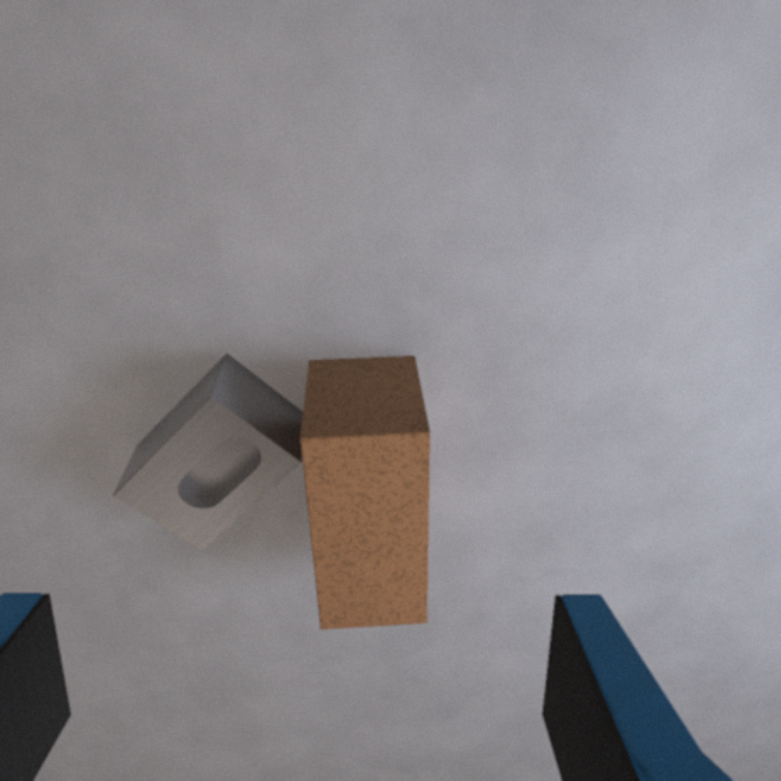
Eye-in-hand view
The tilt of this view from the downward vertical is 30 degrees.
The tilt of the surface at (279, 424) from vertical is 0 degrees.
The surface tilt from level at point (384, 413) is 90 degrees.
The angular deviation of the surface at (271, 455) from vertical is 90 degrees.
